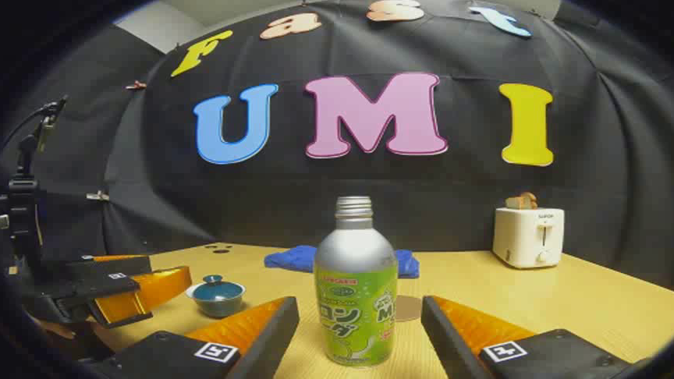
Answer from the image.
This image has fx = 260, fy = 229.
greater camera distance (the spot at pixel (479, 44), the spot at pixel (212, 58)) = The spot at pixel (212, 58).
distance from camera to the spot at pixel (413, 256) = 63.2 centimetres.
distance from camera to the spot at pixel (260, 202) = 73.5 centimetres.
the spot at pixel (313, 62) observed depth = 66.9 centimetres.
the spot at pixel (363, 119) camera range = 64.2 centimetres.
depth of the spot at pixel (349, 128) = 65.3 centimetres.
